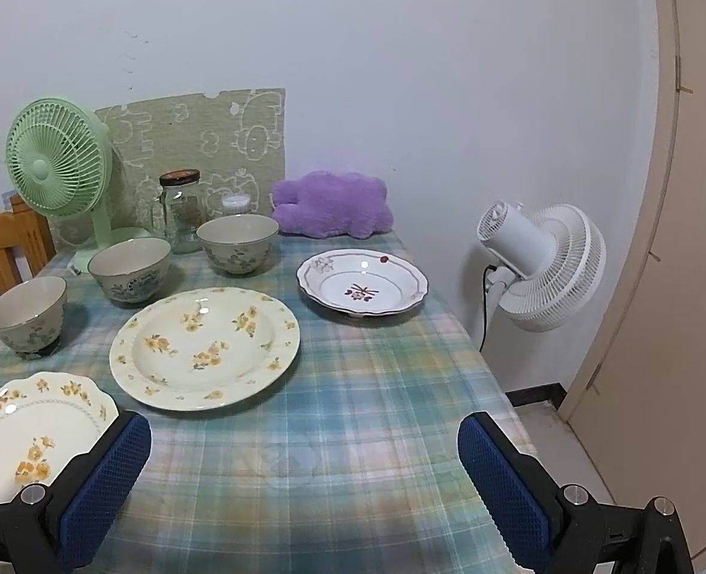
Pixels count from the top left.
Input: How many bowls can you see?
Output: Three bowls
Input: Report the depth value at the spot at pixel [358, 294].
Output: 50.7 cm.
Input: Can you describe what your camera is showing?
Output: Between two dark gripper fingers with blue pads, I see a table with floral plates, bowls, a glass jar and a fluffy purple object, with a green fan at the left and a white fan at the right.
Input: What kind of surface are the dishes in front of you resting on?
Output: They are on a table covered with a plaid cloth in blue, green and yellowish tones.
